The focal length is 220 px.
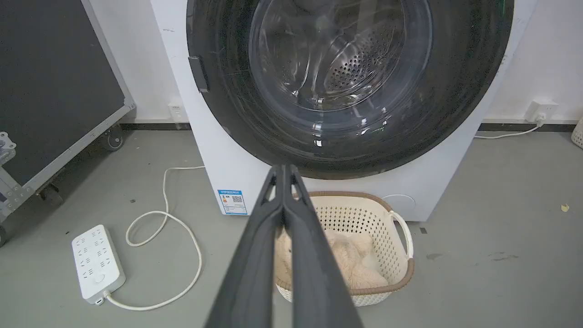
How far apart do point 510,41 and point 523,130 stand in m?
0.978

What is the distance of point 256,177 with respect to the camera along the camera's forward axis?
1.890 ft

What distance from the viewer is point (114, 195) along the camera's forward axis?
2.746 feet

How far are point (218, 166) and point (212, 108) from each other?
0.182 m

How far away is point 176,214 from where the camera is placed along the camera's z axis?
29.34 inches

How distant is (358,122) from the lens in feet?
1.535

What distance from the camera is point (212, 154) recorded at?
21.24 inches

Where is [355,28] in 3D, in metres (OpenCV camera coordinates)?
(0.118, -0.229, 0.389)

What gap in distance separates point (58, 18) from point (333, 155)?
3.413ft

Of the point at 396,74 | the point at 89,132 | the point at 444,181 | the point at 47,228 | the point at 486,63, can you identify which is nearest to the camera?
the point at 486,63

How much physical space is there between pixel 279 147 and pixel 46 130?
33.42 inches

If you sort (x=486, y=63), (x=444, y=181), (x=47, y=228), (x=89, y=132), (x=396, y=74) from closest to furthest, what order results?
(x=486, y=63), (x=396, y=74), (x=444, y=181), (x=47, y=228), (x=89, y=132)

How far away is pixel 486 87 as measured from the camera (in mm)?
341

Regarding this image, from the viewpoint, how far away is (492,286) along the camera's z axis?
1.695 ft

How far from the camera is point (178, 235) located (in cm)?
68.1

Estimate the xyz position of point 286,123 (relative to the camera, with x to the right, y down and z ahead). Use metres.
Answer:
(-0.006, -0.074, 0.473)

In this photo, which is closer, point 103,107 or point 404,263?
point 404,263

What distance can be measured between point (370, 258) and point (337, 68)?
0.470 metres

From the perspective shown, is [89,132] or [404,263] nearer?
[404,263]

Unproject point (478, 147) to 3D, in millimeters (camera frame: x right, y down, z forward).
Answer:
(810, -47, 929)

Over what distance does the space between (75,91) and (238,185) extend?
777 mm

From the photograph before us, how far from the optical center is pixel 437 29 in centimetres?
34.1
